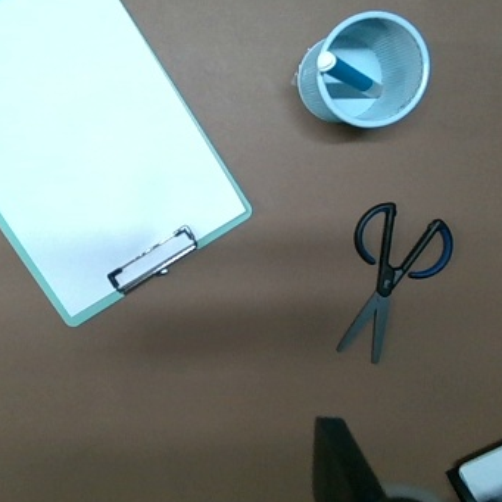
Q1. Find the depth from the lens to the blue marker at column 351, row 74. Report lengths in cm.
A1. Around 46.7 centimetres

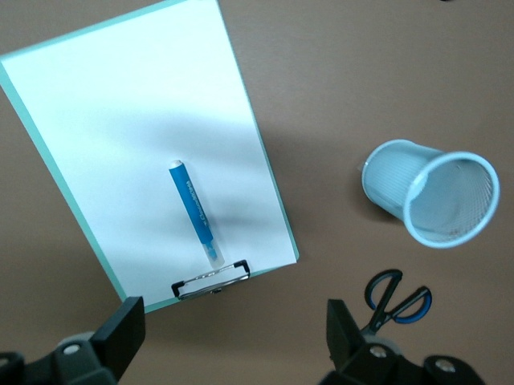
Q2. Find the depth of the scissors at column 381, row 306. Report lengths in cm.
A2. Around 41.3 centimetres

